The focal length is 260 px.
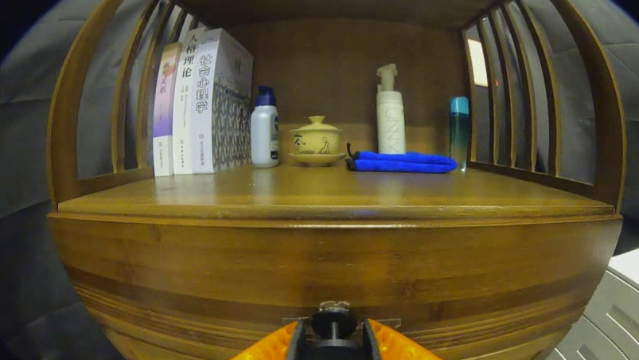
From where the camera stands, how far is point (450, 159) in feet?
1.026

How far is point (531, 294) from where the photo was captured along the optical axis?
125mm

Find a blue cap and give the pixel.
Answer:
[266,97]

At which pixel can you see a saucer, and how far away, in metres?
(316, 161), 0.370 metres

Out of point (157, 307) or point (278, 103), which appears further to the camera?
point (278, 103)

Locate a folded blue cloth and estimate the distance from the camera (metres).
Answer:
[403, 161], 0.322 metres

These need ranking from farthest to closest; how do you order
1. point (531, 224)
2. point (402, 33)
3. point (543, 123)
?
point (402, 33) → point (543, 123) → point (531, 224)

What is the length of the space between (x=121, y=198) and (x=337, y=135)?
29.2cm

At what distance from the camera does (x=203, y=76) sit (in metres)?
0.308

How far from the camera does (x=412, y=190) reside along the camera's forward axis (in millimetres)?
185

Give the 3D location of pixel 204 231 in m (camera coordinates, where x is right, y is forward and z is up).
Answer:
(-0.063, 0.131, -0.030)

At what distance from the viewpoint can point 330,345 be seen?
0.316ft

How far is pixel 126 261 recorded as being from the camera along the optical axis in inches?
5.35

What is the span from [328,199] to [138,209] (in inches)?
4.94

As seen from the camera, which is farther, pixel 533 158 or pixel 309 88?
pixel 309 88

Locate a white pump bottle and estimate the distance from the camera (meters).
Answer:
(390, 115), 0.388 meters

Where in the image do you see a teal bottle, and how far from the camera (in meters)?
(459, 126), 0.379 meters

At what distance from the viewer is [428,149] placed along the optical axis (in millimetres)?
476

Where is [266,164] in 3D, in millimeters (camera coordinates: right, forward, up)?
(-76, 374, 27)

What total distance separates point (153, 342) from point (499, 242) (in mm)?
270

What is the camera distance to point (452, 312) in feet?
0.424

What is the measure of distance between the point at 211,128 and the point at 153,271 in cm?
23.8

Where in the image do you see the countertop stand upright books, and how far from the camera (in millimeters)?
[203, 103], 314 millimeters
